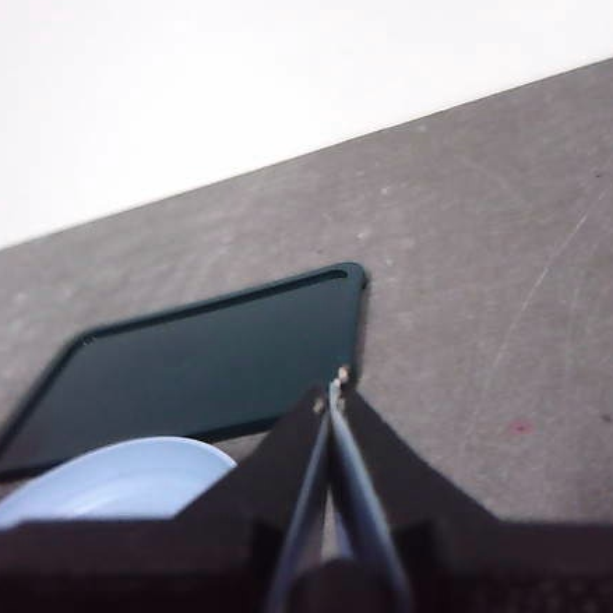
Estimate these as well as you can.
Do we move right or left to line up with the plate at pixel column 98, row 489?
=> left
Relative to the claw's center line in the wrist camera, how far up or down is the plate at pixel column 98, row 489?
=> 0.168 metres down
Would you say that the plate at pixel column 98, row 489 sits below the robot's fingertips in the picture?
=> yes
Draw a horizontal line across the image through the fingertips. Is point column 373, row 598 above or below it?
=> below
